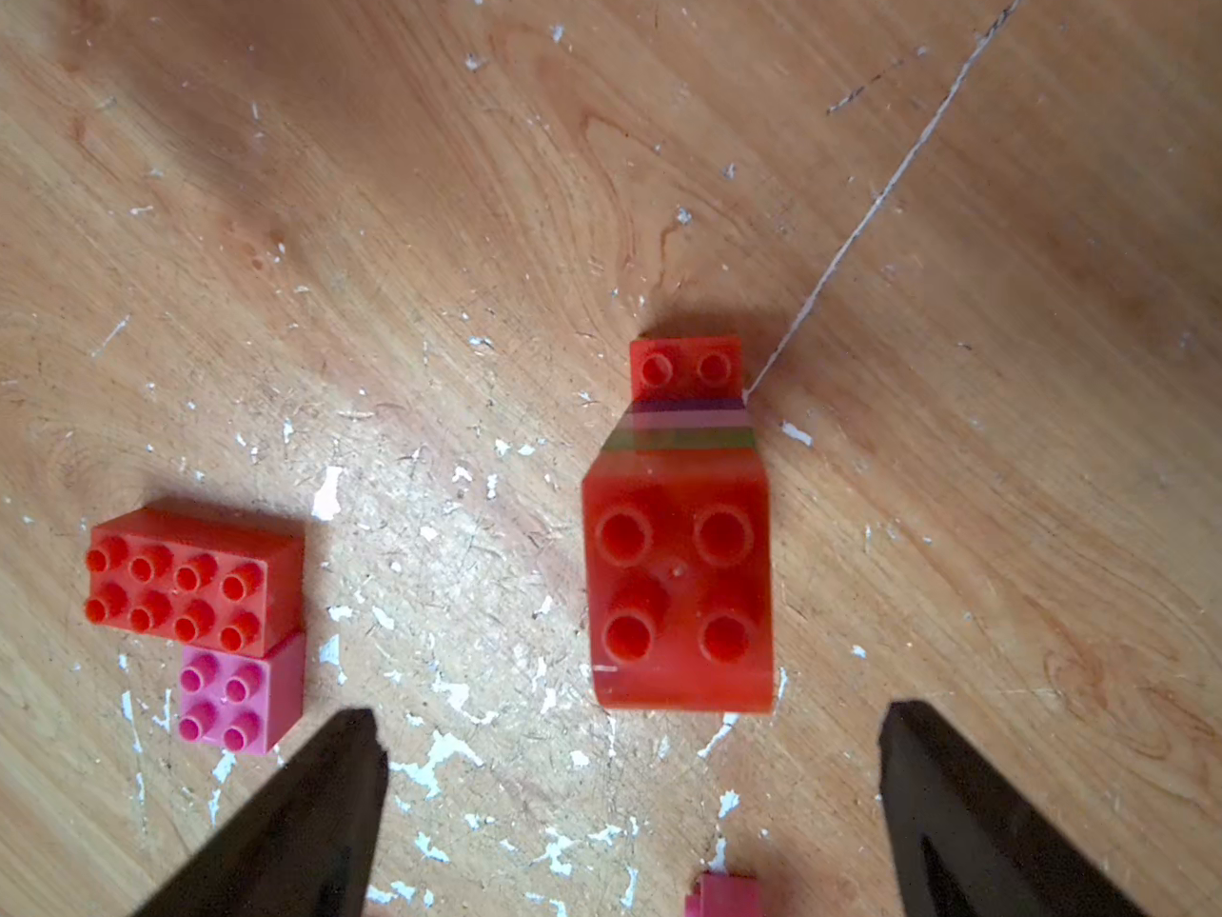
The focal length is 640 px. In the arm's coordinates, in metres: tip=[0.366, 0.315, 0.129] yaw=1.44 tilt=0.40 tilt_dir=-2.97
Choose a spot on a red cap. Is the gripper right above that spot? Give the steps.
Red cap: at (676, 591)
Going straight down, the gripper lands at: (644, 692)
Error right in the picture ≈ 0.005 m
Error up in the picture ≈ 0.017 m
Picture right, in the arm's axes = (cos(yaw), sin(yaw)) = (cos(1.44), sin(1.44)) = (0.130, 0.991)
Picture up, in the arm's axes = (-sin(yaw), cos(yaw)) = (-0.991, 0.130)
Move = error right × picture right + error up × picture up = 0.005 × (0.130, 0.991) + 0.017 × (-0.991, 0.130) = (-0.016, 0.007) m
Target = tip + move = (0.366, 0.315) + (-0.016, 0.007) = (0.350, 0.322) m
Length of the move = √((-0.016)² + 0.007²) = 0.017 m
Lined up (within 0.02 m)? 0.017 < 0.02, so yes
